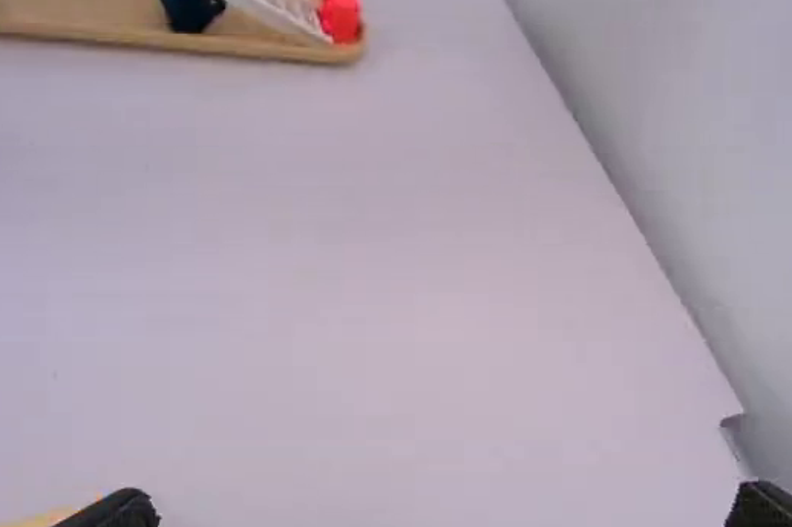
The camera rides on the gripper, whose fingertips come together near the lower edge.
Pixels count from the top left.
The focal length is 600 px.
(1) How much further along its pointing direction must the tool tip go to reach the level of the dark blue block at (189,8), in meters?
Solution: 0.358
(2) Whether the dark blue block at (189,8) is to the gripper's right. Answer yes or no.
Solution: No.
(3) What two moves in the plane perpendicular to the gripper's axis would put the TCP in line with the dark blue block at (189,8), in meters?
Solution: 0.166 to the left, 0.074 up
